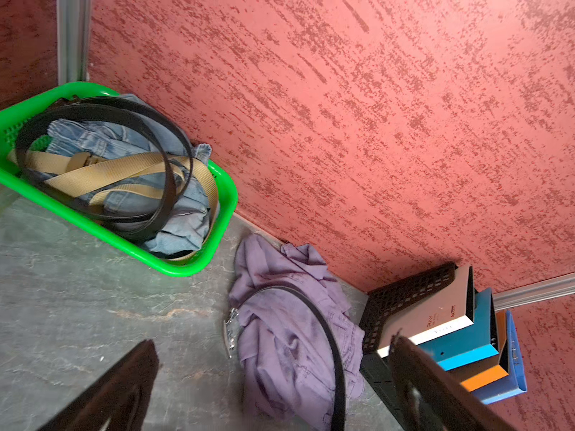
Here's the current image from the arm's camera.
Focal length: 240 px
Operator: Quick one: depth of point (461, 268) in centimeters? Number only.
Robot: 64.6
Operator: Which is further into the scene, point (31, 333) or point (344, 311)?
Robot: point (344, 311)
Operator: Camera-wise, point (337, 286) or point (334, 79), which is closer?
Robot: point (334, 79)
Operator: In this picture, how far from the camera is point (102, 301) in centimeters? Number only.
Robot: 38.7
